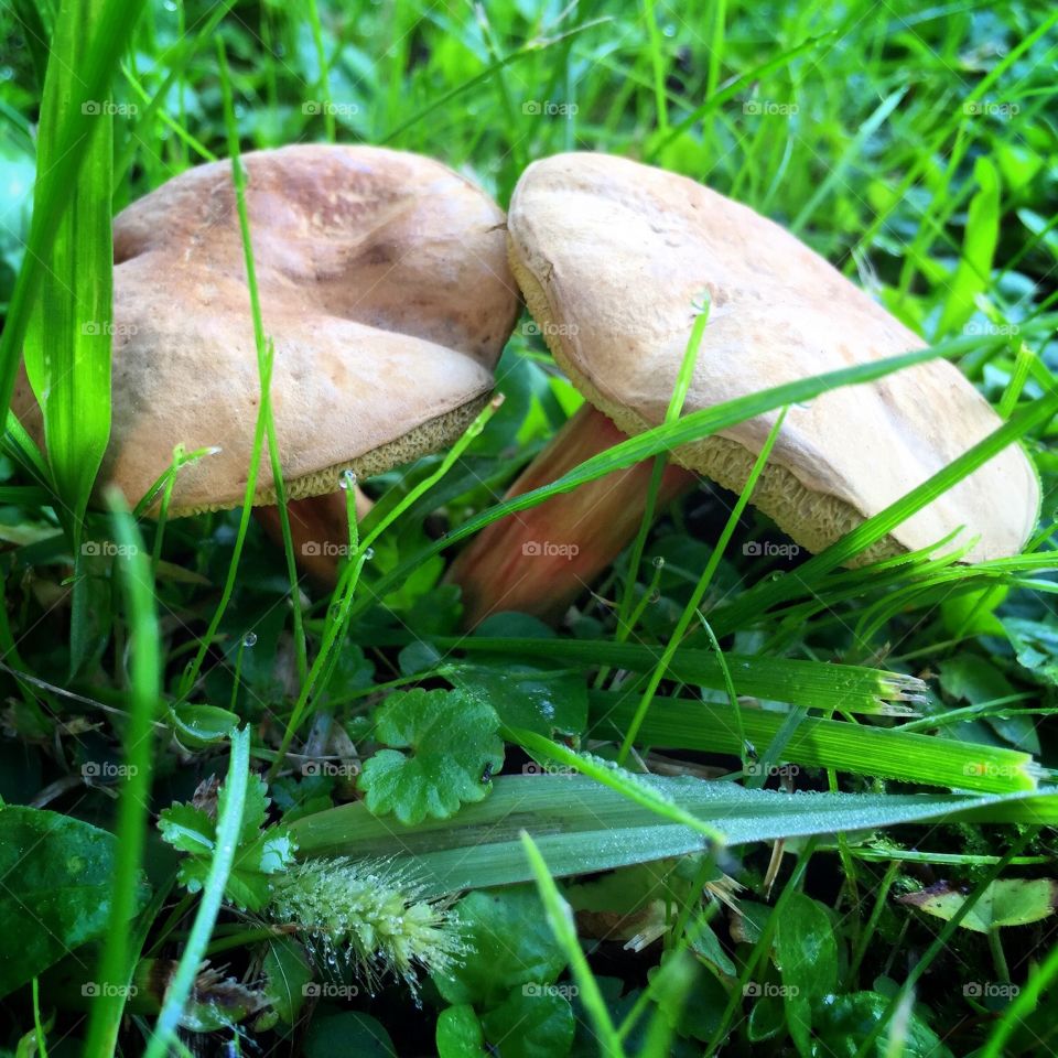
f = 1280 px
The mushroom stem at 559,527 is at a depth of 207 millimetres.
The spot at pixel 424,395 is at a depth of 178 millimetres.
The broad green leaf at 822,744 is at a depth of 171 millimetres.
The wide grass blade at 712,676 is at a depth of 180 millimetres.
